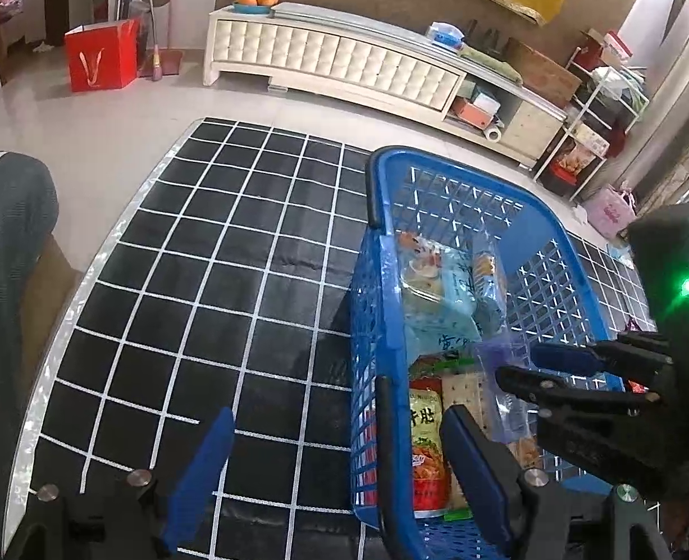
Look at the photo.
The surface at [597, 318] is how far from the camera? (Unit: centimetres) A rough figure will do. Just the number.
20
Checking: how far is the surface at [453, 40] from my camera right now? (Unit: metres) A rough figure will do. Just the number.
1.22
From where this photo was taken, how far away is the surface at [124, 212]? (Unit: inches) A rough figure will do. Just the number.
12
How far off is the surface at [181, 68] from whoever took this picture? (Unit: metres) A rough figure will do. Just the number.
1.46
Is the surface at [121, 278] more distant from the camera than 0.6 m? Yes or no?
No
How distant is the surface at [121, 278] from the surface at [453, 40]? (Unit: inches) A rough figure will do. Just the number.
63
